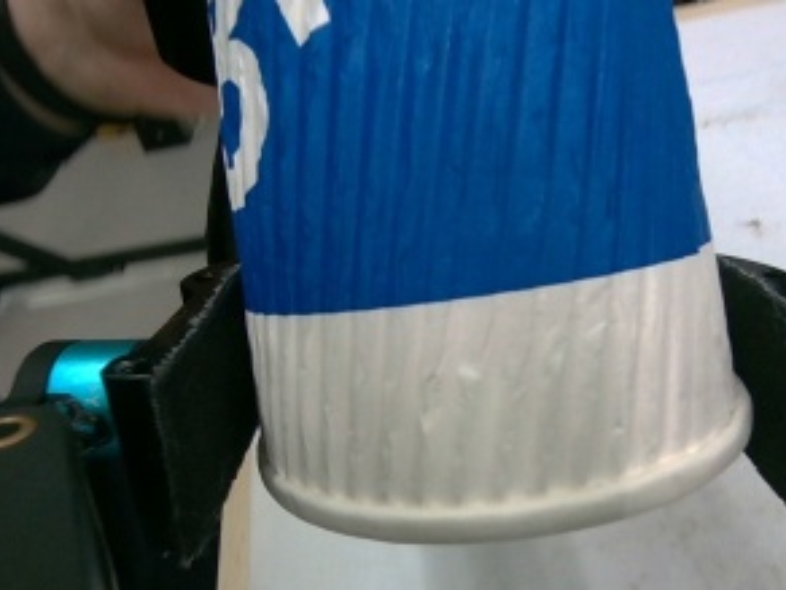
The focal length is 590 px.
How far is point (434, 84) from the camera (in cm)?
6.5
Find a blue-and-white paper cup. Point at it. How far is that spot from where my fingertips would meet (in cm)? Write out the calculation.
Where the fingertips would meet: at (481, 367), depth: about 11.2 cm
Blue-and-white paper cup: at (504, 397), depth: about 6.9 cm
Ahead = object depth - fingertip depth = 6.9 - 11.2 = -4.3 cm
Right of the fingertips: about -0.1 cm
Down from the fingertips: about 0.0 cm
Total distance = sqrt(ahead^2 + right^2 + down^2) = sqrt((-4.3)^2 + (-0.1)^2 + 0.0^2) = 4.3 cm
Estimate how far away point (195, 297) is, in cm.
9.3
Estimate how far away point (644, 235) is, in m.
0.070
